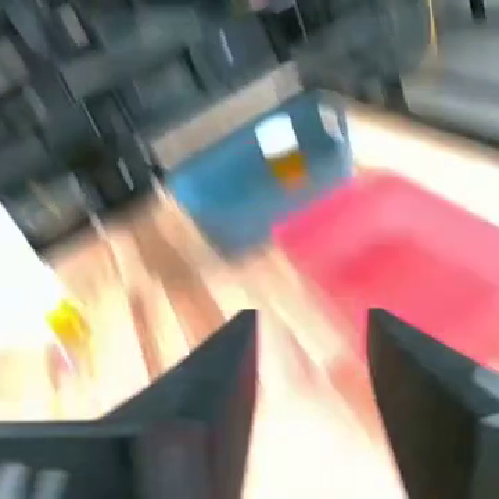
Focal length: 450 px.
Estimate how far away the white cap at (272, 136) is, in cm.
53.5
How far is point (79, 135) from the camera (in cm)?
63.0
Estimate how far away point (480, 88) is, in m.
2.300
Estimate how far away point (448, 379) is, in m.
0.069
